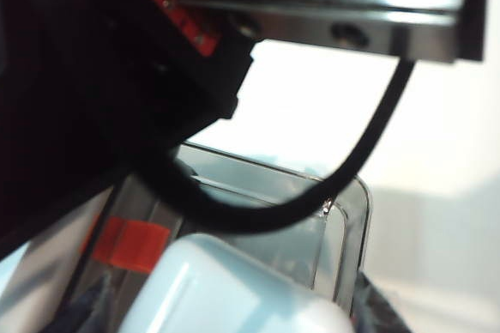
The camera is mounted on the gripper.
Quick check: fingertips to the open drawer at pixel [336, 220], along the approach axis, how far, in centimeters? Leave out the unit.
14.2
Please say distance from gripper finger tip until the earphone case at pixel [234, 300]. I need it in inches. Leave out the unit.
0.4
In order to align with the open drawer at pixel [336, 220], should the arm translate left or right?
right
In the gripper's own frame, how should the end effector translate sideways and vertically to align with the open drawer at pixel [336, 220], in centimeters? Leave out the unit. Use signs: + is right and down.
[5.3, 10.3]
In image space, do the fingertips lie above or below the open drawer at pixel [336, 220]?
below
